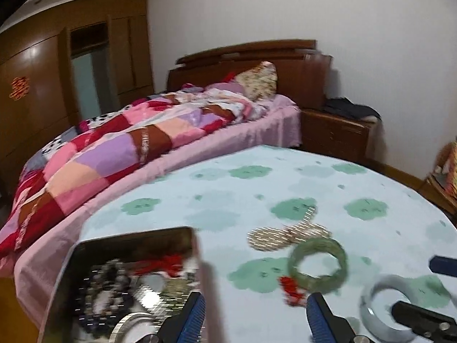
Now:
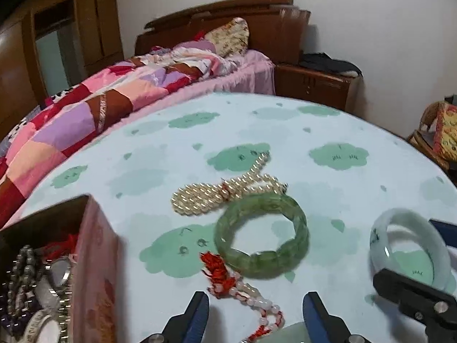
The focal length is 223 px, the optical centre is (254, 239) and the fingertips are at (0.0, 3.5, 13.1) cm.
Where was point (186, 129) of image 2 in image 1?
[246, 180]
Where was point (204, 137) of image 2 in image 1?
[263, 189]
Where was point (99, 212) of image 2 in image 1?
[199, 243]
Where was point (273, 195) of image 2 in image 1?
[324, 239]
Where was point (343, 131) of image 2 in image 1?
[368, 187]
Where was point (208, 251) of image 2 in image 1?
[284, 275]
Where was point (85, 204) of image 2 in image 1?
[190, 235]
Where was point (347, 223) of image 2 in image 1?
[372, 259]
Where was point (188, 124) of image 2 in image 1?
[247, 175]
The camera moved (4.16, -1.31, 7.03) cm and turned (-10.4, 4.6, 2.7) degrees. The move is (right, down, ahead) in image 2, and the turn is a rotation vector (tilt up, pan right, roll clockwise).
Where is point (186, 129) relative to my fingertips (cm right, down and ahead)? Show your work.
Same point in image 1: (246, 180)
Lens distortion: too large to triangulate
Depth by eye ≈ 25.1 cm
Right of the camera ≈ -8.8 cm
Down from the camera ≈ -14.2 cm
Offset = (right, down, depth) − fingertips = (-8.8, -14.2, 25.1) − (0.0, 3.5, 13.1) = (-8.8, -17.7, 12.0) cm
Between the fingers? no
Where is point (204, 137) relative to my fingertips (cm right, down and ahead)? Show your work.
Same point in image 1: (263, 189)
Lens distortion: too large to triangulate
Depth by eye ≈ 23.7 cm
Right of the camera ≈ -5.9 cm
Down from the camera ≈ -12.0 cm
Offset = (right, down, depth) − fingertips = (-5.9, -12.0, 23.7) − (0.0, 3.5, 13.1) = (-5.9, -15.5, 10.6) cm
Between the fingers? no
